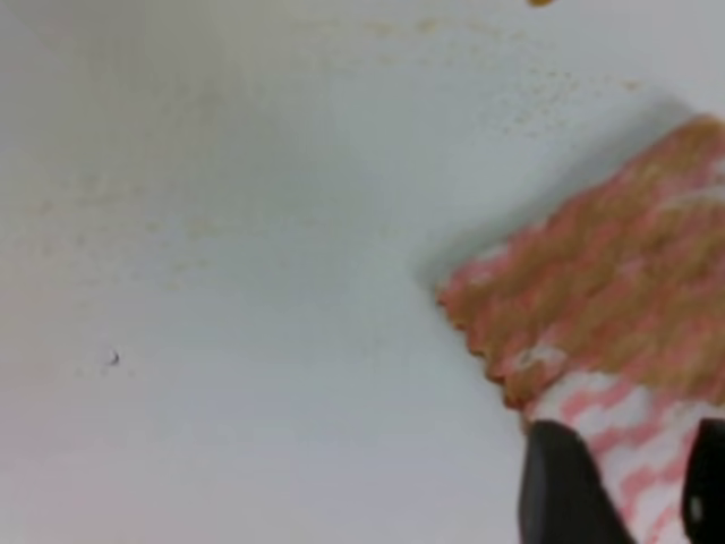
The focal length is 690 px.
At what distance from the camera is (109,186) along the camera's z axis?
0.946ft

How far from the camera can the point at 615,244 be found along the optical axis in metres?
0.242

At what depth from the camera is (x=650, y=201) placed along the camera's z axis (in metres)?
0.243

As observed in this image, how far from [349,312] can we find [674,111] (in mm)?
144

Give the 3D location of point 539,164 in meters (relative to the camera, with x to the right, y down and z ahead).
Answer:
(0.072, -0.048, 0.261)

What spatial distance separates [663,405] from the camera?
0.221 meters

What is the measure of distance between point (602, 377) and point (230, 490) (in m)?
0.140

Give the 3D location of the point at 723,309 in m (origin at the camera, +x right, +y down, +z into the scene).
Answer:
(0.122, 0.006, 0.226)

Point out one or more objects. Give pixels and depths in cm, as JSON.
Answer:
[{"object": "rag", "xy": [612, 306], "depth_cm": 23.5}]

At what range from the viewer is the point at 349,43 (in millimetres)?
283

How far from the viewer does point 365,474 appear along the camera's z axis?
25.5 centimetres

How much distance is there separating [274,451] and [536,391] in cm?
10.0

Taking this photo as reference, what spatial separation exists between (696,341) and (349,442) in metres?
0.124

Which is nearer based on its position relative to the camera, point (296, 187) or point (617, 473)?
point (617, 473)

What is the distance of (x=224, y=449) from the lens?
0.869 feet

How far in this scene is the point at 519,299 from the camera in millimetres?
242
